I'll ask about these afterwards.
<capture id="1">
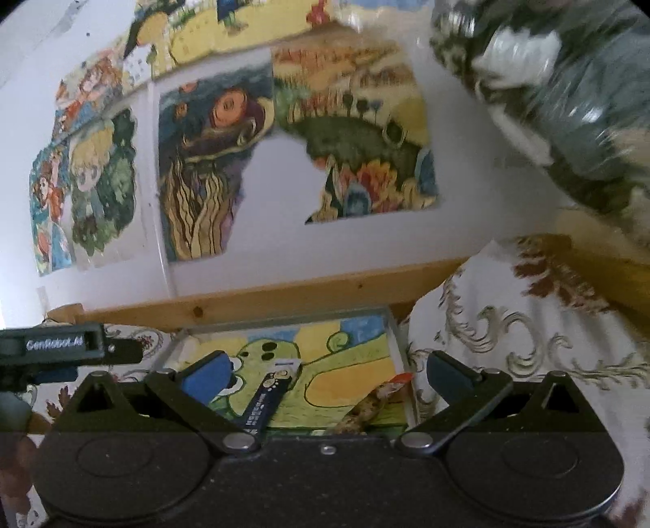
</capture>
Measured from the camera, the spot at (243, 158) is 511mm away.
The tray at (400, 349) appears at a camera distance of 375mm.
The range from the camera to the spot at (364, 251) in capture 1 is 530mm.
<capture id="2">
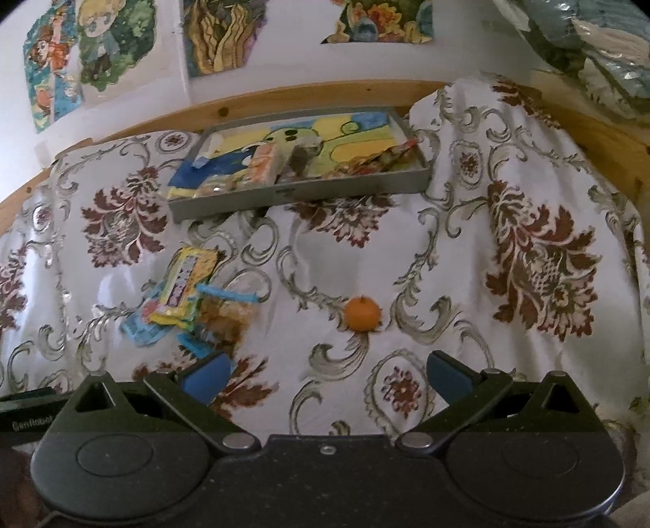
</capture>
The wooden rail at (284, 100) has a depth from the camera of 503mm.
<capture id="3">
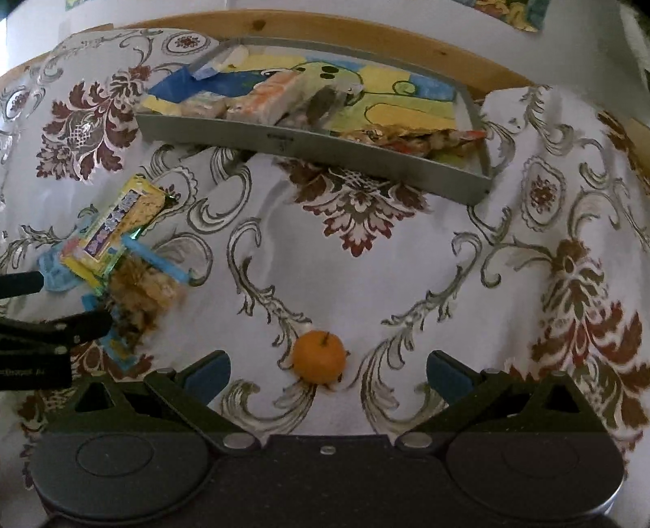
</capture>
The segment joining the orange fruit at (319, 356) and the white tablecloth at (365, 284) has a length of 69mm.
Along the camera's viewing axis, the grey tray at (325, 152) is 241mm out.
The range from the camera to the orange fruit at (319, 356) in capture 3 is 191mm.
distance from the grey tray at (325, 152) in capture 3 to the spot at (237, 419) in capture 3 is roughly 214mm
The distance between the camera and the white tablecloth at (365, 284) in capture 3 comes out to 229mm.
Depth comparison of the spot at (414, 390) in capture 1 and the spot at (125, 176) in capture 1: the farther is the spot at (125, 176) in capture 1.
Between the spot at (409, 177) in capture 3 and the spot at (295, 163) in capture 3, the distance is 100mm.
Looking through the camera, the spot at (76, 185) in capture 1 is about 541mm away.
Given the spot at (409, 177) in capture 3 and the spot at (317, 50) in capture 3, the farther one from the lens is the spot at (317, 50) in capture 3.
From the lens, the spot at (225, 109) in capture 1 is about 493mm away.
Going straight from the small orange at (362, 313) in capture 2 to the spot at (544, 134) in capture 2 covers 353mm.
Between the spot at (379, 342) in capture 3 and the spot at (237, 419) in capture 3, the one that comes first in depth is the spot at (237, 419) in capture 3.
